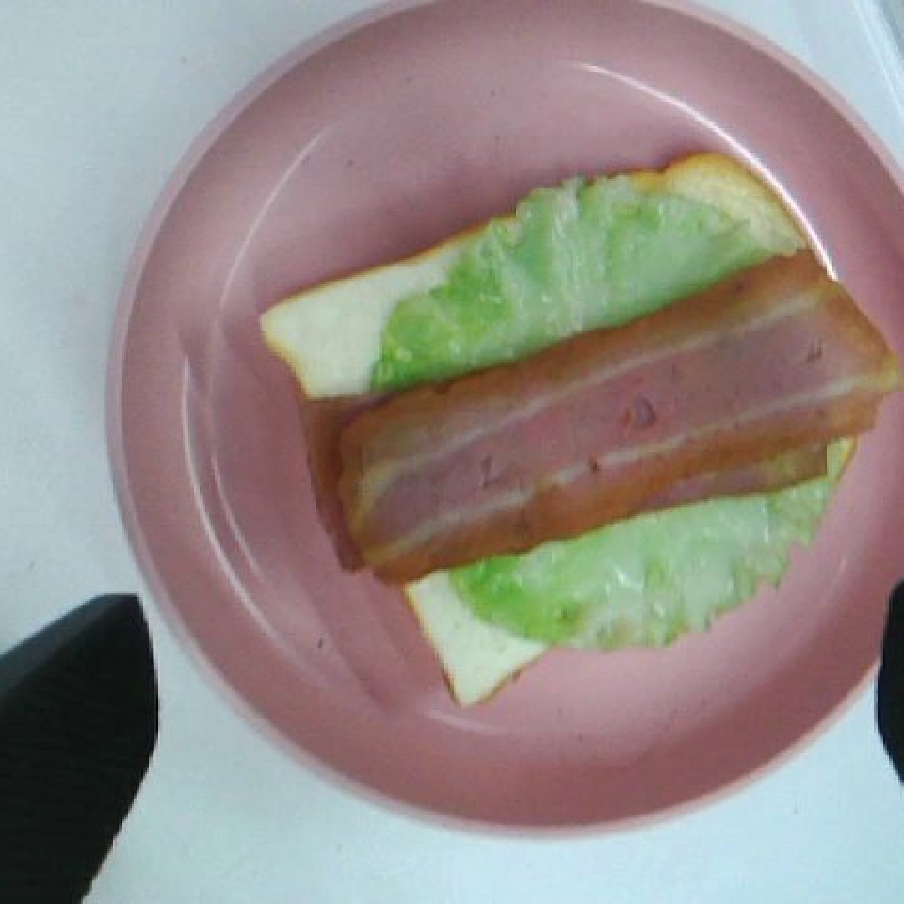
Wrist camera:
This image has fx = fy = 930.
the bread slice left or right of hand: Left.
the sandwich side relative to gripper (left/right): Right.
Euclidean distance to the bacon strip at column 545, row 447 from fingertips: 100 millimetres.
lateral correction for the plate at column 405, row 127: Left.
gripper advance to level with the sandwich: 104 millimetres.
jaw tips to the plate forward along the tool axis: 143 millimetres.
